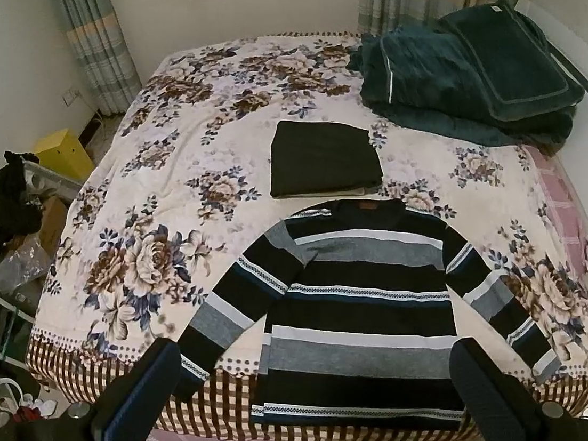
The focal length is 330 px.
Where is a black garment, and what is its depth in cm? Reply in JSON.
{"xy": [315, 157], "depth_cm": 87.7}
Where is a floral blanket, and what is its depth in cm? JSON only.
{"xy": [176, 198], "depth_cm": 90.1}
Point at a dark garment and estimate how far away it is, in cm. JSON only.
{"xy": [481, 68], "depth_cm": 93.7}
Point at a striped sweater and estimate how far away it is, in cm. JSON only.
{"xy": [348, 282], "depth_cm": 76.7}
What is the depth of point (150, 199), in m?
0.904
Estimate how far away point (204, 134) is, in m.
1.046
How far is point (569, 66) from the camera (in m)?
0.886
